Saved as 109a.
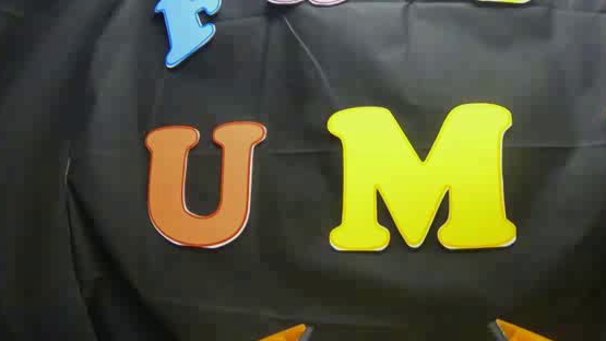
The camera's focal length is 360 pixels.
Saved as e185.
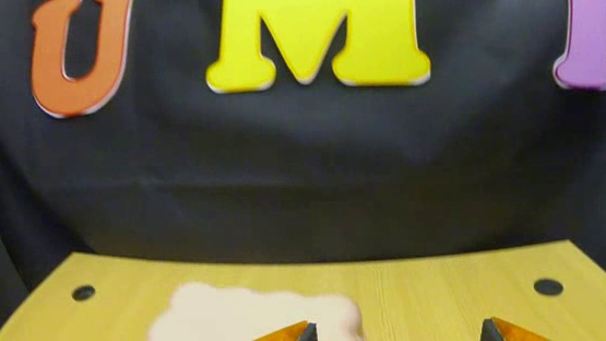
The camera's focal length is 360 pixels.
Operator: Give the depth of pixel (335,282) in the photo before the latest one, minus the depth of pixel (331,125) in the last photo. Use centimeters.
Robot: 7.7
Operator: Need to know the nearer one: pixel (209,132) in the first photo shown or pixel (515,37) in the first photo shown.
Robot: pixel (515,37) in the first photo shown
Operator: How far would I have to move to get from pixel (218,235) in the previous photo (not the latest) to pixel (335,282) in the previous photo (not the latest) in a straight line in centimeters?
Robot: 24.9
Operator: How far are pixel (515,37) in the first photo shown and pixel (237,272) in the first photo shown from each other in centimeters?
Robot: 74.8
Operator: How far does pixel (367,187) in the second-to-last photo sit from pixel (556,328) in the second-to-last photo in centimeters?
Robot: 46.7
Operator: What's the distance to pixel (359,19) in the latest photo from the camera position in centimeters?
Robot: 44.3
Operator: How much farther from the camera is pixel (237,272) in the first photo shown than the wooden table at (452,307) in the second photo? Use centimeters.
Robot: 22.1
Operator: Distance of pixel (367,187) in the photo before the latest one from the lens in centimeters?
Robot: 57.3
